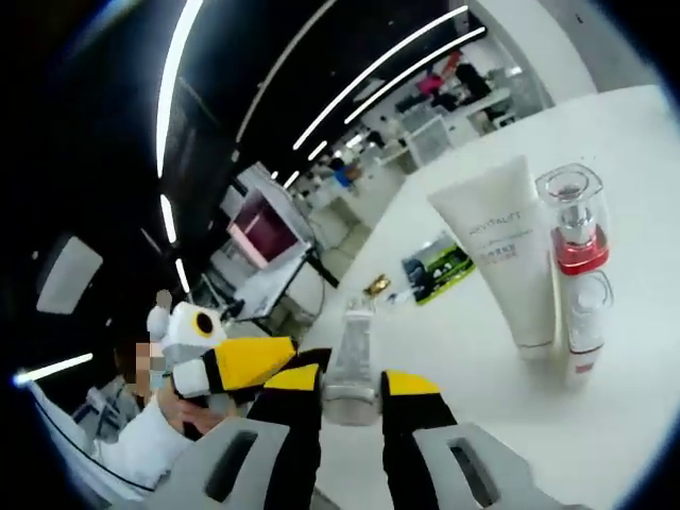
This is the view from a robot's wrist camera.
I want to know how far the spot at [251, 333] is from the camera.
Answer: 159 centimeters
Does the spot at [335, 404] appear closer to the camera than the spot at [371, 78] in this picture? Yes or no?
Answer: Yes
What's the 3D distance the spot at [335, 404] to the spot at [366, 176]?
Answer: 281 centimeters
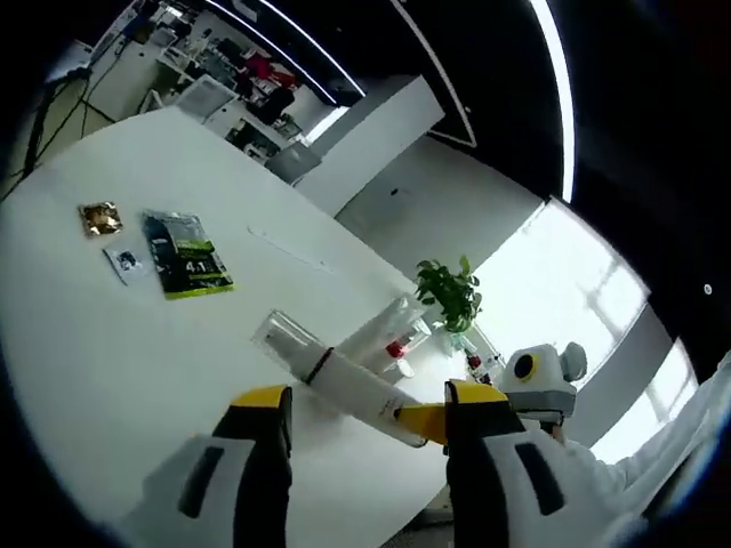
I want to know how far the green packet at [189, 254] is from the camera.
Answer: 26 centimeters
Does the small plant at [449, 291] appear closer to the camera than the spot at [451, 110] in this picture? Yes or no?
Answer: Yes
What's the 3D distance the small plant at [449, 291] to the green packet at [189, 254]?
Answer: 99 centimeters
